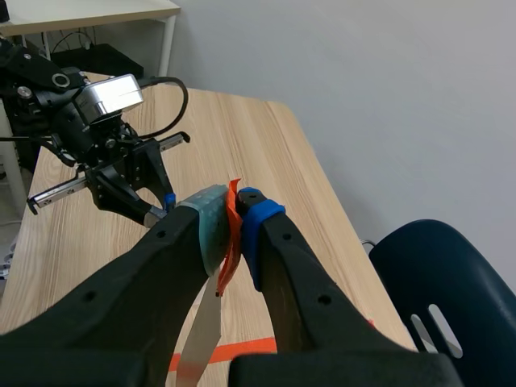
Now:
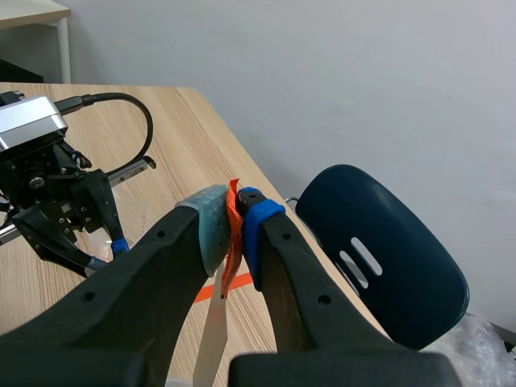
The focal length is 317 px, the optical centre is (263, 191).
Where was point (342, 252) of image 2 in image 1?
[413, 316]
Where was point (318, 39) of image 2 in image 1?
[428, 72]
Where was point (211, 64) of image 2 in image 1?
[305, 80]
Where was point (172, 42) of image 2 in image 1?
[270, 52]
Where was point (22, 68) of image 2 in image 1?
[127, 57]
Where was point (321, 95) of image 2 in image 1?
[417, 132]
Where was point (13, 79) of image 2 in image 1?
[118, 67]
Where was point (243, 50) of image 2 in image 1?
[341, 71]
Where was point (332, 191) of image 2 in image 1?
[417, 246]
